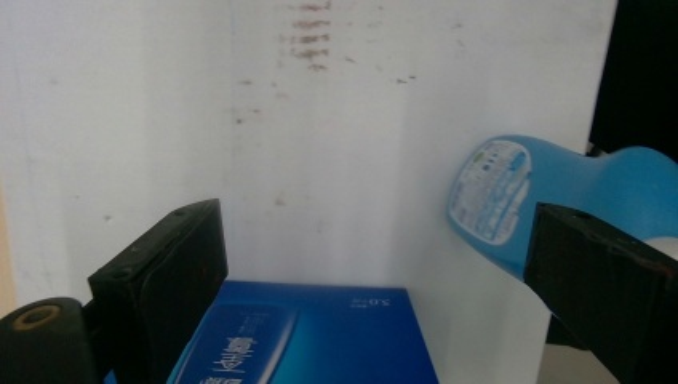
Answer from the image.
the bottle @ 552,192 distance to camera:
181mm
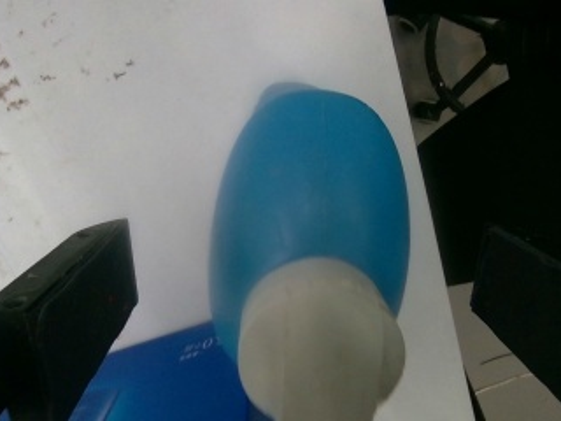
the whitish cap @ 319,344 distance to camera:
70mm
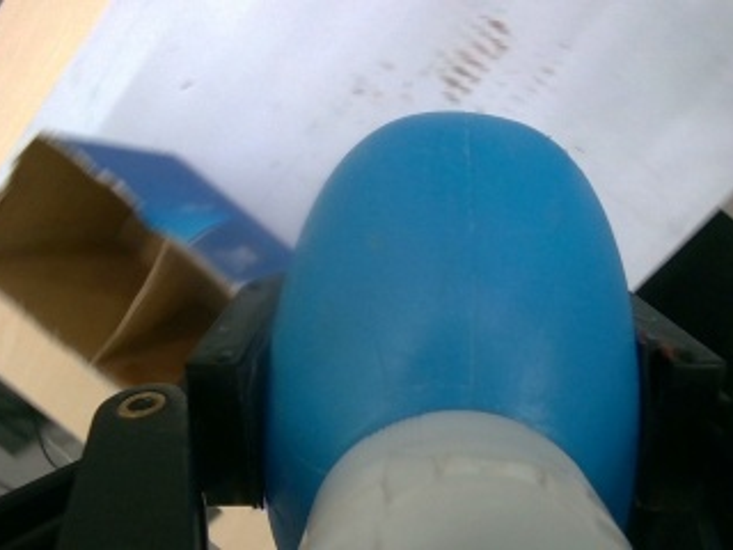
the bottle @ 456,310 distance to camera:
69mm
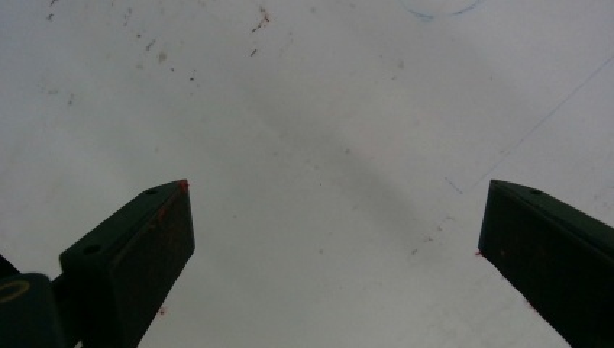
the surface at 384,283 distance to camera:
275mm
